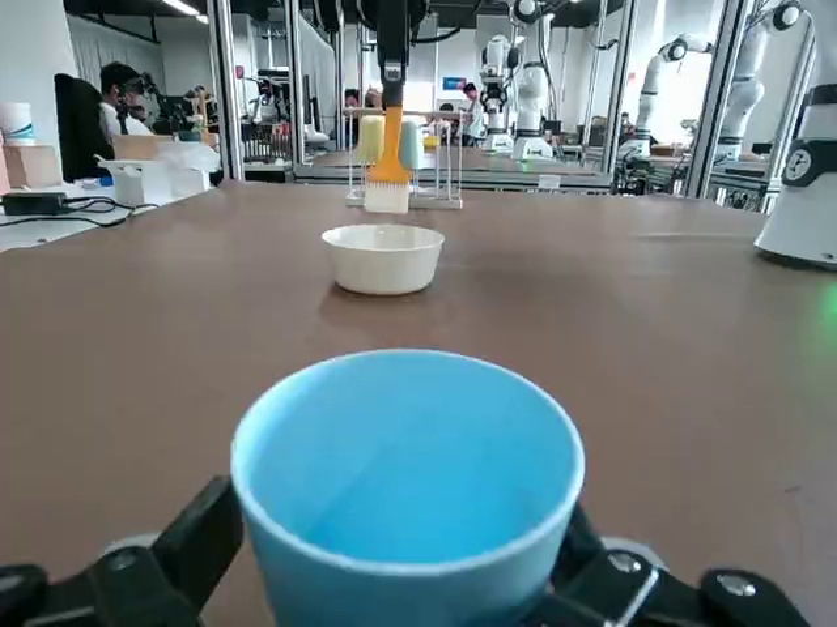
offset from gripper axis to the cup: right: 0.5 cm, then down: 0.0 cm
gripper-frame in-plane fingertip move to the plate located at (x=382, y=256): left: 3.0 cm, then up: 6.9 cm
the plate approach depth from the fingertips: 29.9 cm
